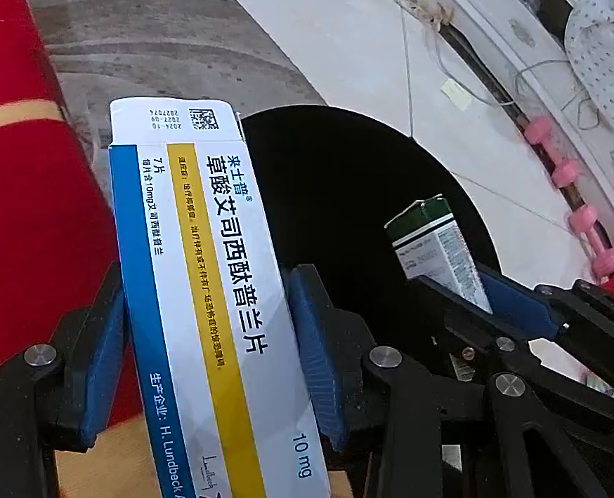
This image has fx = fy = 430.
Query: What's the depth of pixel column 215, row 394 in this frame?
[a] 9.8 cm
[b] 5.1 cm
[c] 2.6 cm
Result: a
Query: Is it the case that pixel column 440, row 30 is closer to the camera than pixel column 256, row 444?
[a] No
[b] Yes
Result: a
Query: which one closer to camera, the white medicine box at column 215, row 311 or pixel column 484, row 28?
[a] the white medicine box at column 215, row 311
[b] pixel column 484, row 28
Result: a
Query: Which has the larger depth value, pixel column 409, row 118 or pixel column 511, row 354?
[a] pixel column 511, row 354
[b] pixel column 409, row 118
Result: b
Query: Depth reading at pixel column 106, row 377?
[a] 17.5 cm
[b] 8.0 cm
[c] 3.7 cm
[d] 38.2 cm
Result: b
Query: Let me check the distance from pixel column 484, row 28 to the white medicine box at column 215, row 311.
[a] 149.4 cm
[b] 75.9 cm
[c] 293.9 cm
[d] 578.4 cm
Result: a
